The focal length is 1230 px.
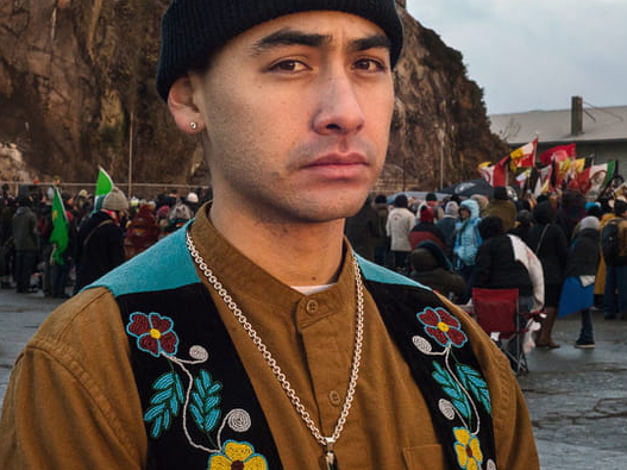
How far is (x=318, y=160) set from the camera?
201 cm

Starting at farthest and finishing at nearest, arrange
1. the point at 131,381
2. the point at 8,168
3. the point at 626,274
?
the point at 8,168 → the point at 626,274 → the point at 131,381

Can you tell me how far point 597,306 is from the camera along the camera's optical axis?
21697 millimetres

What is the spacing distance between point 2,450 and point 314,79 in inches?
30.3

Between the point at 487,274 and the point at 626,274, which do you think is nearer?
the point at 487,274

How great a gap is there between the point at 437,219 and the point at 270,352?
20719 mm

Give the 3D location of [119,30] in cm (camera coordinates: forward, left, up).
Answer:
(4789, 758, 799)

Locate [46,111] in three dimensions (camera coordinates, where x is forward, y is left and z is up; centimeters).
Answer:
(4476, 971, 451)

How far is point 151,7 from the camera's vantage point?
49.3 m

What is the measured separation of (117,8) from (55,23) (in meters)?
3.34

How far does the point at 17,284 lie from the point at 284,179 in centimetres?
2249

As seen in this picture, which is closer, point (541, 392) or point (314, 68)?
point (314, 68)

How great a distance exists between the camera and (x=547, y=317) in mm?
15834

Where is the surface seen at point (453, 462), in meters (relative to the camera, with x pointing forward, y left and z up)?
(2.03, -0.23, -0.37)

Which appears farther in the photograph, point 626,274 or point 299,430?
point 626,274

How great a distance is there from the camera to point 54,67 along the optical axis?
149ft

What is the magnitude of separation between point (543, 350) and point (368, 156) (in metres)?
13.8

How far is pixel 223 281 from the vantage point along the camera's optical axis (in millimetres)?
2094

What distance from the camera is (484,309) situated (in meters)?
12.3

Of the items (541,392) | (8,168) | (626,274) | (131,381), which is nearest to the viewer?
(131,381)

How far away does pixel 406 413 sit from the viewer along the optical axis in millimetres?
2048

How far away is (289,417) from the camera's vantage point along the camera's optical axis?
1948mm

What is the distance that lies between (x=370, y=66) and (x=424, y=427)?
62cm
